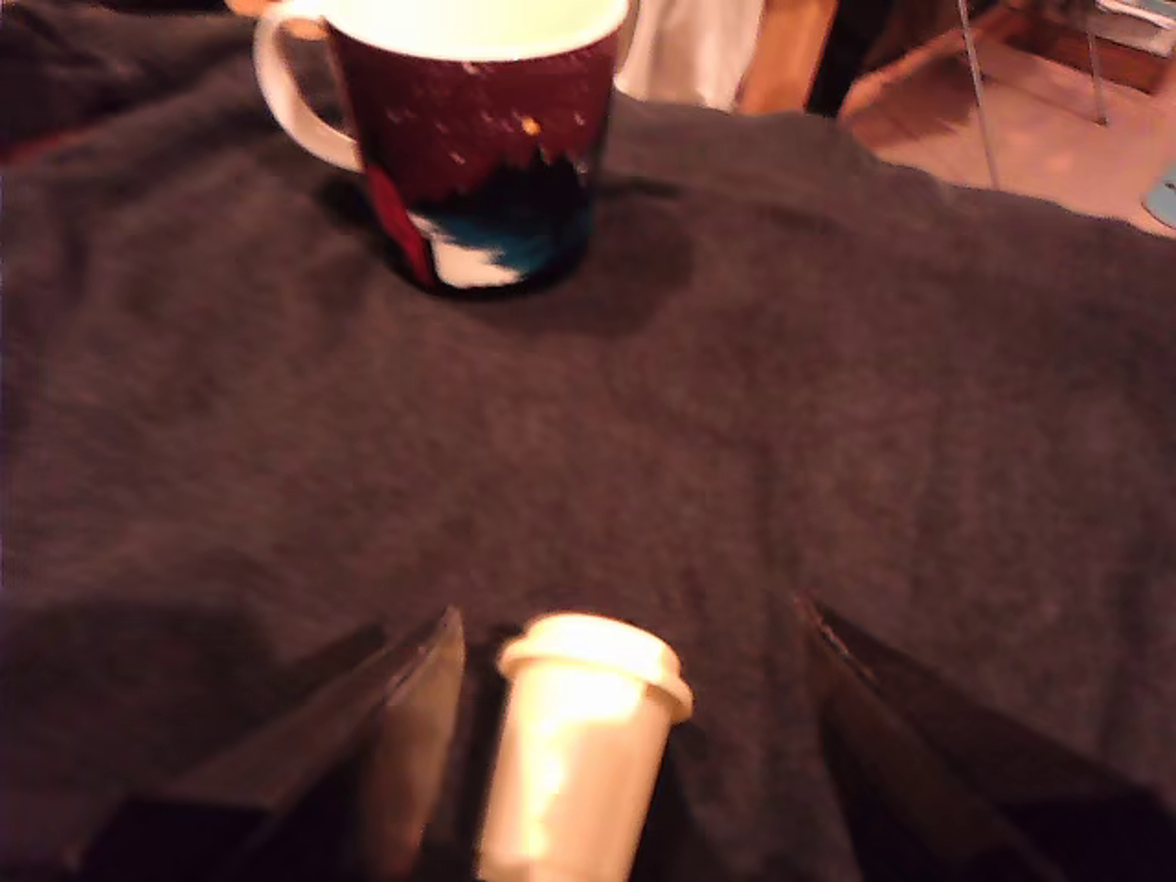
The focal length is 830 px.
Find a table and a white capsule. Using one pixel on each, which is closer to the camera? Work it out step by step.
Table: pixel (882, 423), depth ≈ 22.9 cm
White capsule: pixel (574, 754), depth ≈ 14.1 cm
Compare the depths: 14.1 < 22.9
Answer: white capsule
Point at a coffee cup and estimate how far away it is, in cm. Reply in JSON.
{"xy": [476, 157], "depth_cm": 22.0}
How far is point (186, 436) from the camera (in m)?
0.211
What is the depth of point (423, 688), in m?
0.108
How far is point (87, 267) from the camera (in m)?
0.253
